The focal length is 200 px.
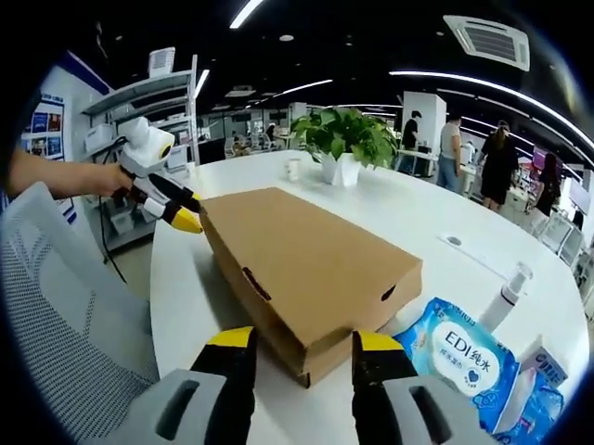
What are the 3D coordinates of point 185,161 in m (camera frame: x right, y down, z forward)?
(-1.333, -0.872, 1.785)

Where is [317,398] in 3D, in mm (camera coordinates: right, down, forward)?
(13, 153, 143)

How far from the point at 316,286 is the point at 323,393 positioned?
0.397 ft

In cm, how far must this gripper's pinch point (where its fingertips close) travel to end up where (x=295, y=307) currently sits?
2.5

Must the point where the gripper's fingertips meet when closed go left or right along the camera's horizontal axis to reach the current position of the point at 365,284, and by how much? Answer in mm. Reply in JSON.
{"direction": "right", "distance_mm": 32}

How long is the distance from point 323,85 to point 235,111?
3.063 meters

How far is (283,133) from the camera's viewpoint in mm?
5413

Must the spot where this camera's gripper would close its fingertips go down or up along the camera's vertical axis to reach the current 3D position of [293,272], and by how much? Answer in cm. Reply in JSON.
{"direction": "up", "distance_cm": 3.1}

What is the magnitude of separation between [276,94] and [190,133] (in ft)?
16.369

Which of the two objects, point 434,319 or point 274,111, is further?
point 274,111

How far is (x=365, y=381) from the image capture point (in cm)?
6.1

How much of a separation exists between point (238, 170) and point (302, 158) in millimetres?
498

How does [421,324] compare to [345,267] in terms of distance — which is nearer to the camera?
[345,267]

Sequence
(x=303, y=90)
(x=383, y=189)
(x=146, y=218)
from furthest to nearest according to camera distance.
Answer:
(x=303, y=90) → (x=146, y=218) → (x=383, y=189)

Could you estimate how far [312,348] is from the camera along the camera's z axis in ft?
0.314

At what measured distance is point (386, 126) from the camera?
56.4 cm

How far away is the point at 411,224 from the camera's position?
0.449m

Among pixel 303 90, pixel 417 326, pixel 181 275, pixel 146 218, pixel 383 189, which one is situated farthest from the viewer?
pixel 303 90

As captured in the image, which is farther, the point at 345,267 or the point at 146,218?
the point at 146,218

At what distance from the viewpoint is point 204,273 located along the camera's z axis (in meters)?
0.298

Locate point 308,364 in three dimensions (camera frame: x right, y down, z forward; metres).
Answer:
(0.003, 0.077, 0.103)

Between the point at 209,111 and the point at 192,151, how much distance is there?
4986 mm

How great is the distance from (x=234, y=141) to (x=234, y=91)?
1.653 m

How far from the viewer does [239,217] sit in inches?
8.71

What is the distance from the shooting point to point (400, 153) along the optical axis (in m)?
3.415

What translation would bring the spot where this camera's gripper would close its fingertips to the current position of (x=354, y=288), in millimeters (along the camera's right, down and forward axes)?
(23, -22, 1)

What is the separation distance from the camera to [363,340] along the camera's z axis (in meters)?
0.091
